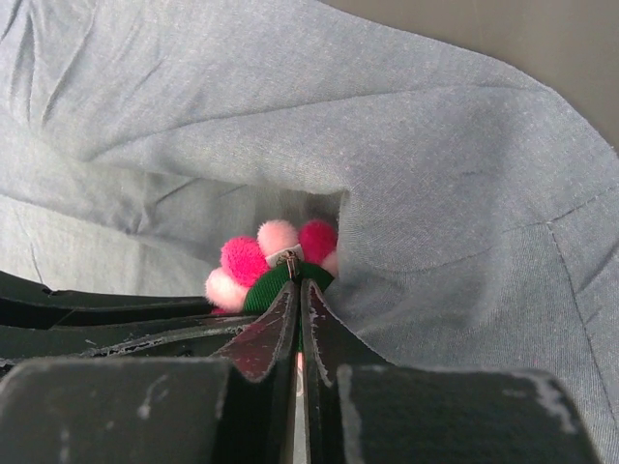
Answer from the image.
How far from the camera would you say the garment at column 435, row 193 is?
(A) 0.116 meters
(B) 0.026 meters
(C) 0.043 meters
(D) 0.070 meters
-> (A) 0.116 meters
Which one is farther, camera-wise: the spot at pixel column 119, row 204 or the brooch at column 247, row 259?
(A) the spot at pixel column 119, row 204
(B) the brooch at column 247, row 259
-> (A) the spot at pixel column 119, row 204
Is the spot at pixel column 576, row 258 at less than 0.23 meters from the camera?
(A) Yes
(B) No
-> (A) Yes
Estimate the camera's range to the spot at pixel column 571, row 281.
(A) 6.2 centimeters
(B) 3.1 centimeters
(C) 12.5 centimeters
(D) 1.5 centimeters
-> (C) 12.5 centimeters
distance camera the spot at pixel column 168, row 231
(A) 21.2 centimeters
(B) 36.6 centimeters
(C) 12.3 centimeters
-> (A) 21.2 centimeters
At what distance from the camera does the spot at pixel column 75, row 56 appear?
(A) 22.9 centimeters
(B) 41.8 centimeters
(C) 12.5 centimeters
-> (A) 22.9 centimeters
